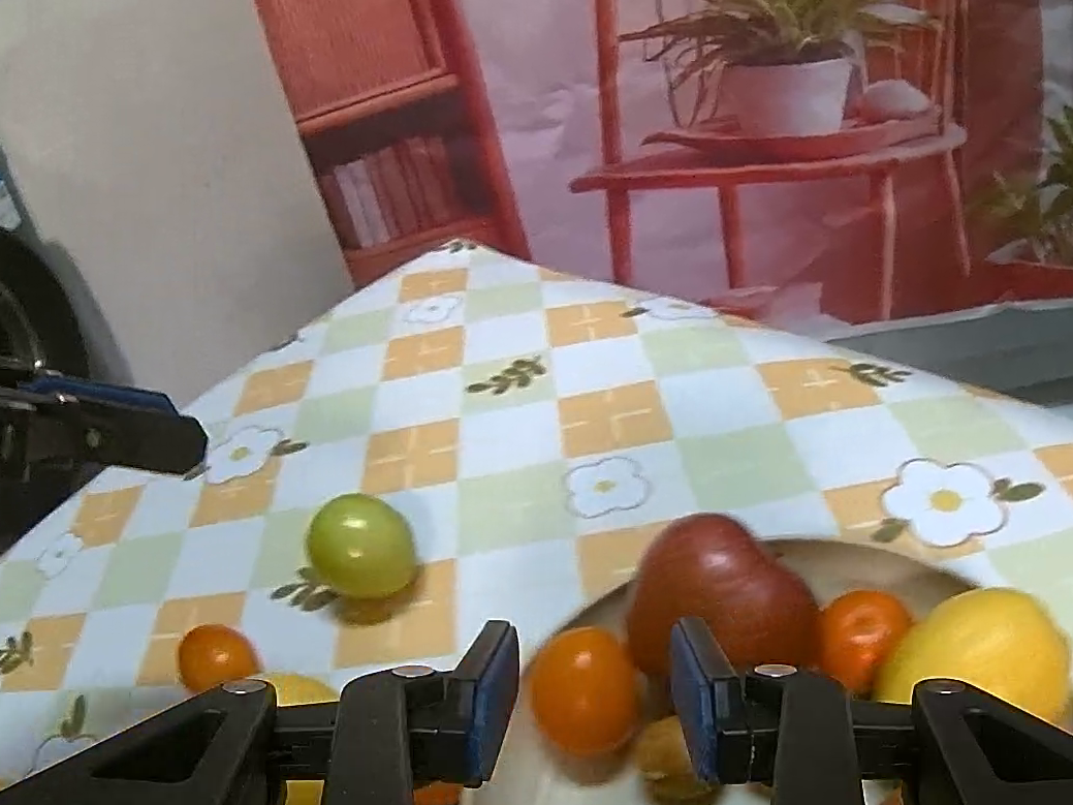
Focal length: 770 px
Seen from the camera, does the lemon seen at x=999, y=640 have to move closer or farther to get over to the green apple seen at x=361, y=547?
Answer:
farther
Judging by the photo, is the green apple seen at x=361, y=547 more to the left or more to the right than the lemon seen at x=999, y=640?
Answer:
left
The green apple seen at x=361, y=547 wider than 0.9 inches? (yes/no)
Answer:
yes
